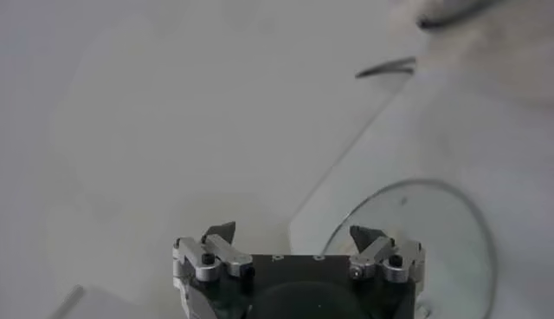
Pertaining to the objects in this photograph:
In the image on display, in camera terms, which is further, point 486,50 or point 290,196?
point 290,196

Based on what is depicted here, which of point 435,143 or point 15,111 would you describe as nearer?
point 435,143

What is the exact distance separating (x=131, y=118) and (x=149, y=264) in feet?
1.231

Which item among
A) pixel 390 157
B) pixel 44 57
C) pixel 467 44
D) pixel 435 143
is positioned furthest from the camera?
pixel 44 57

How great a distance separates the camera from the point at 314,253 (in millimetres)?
525

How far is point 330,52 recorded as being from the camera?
605 millimetres

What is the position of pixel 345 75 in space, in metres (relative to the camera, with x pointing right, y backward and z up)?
(0.147, -0.623, 0.185)

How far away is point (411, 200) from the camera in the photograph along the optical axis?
393 millimetres

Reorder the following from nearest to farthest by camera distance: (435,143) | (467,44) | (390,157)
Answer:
(467,44) < (435,143) < (390,157)

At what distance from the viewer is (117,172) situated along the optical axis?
0.635 metres

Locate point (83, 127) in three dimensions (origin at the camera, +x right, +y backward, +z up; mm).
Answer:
(-416, -602, 70)

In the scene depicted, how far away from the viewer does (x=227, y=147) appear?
649 millimetres

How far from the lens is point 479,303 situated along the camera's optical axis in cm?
24.8

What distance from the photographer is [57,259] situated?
682 mm

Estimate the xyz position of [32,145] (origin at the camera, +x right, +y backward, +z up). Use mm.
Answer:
(-523, -598, 33)

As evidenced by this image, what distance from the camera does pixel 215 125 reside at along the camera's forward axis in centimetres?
62.8

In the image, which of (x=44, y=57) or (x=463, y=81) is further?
(x=44, y=57)

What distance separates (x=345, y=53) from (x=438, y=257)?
1.479 feet

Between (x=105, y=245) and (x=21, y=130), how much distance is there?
31.0 cm

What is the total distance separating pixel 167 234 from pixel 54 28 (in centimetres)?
49.1

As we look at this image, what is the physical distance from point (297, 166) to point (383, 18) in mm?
368

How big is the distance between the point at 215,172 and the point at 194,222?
0.140 meters

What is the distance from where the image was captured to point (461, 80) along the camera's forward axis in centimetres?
46.4
